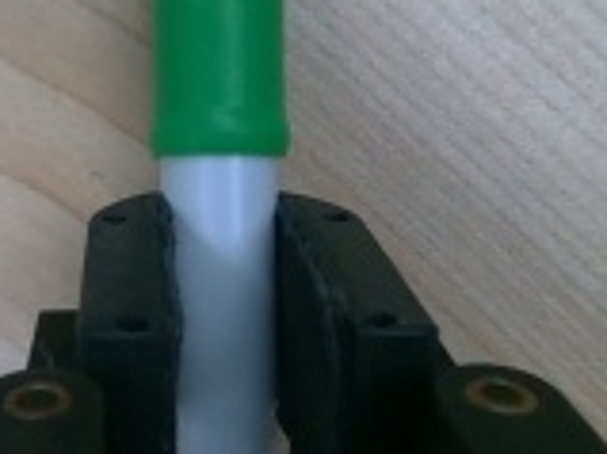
the spot at pixel (146, 116) depth estimate (m): 0.11
the spot at pixel (135, 74) depth value (m): 0.11
the spot at pixel (116, 116) depth beyond the spot at pixel (334, 330) (m): 0.04
depth reading for the spot at pixel (460, 139) (m): 0.12
